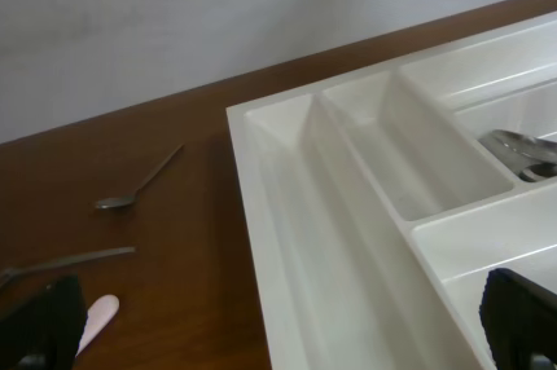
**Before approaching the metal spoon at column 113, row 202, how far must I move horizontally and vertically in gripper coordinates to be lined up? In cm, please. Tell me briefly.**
You'd move 17.3 centimeters to the left and 16.4 centimeters down.

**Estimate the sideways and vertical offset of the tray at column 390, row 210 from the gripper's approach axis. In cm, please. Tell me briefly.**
Shift 6.6 centimeters to the right and 8.2 centimeters down.

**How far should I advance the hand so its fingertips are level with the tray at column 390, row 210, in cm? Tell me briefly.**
15.0 centimeters ahead.

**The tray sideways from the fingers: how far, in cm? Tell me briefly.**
6.6 centimeters to the right, roughly.

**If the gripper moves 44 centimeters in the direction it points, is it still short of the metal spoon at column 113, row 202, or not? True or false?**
false

